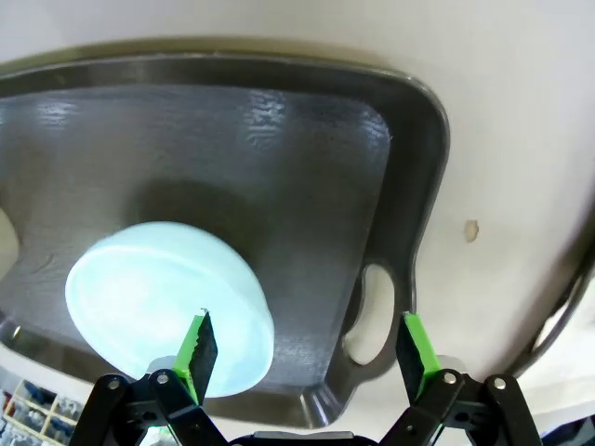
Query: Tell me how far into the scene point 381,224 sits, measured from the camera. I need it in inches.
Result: Roughly 6.7 in.
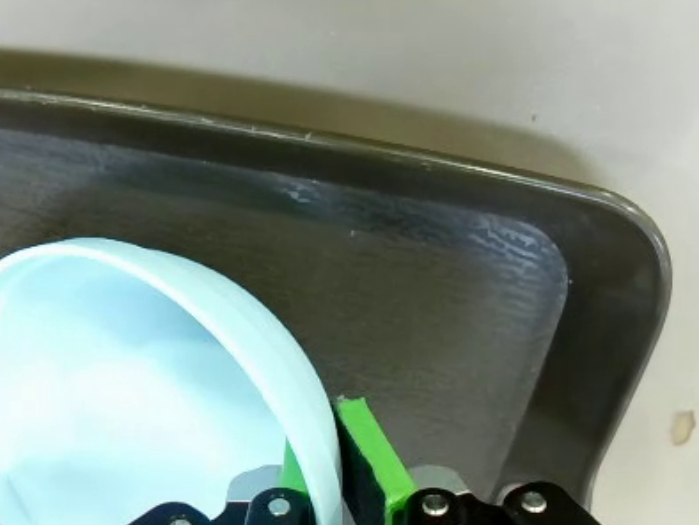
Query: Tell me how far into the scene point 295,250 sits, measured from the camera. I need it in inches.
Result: Roughly 6.9 in.
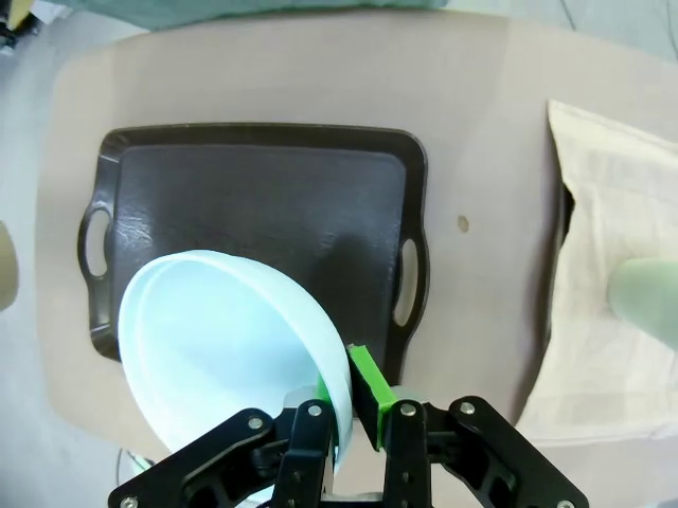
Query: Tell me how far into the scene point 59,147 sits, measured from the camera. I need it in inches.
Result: Roughly 17.6 in.
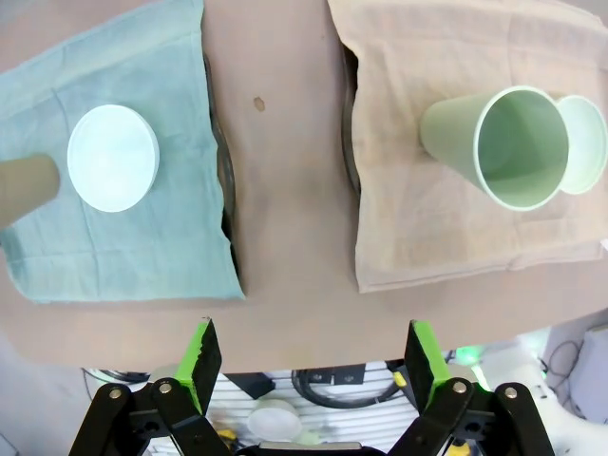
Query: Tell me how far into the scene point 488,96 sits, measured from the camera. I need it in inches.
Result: Roughly 7.7 in.
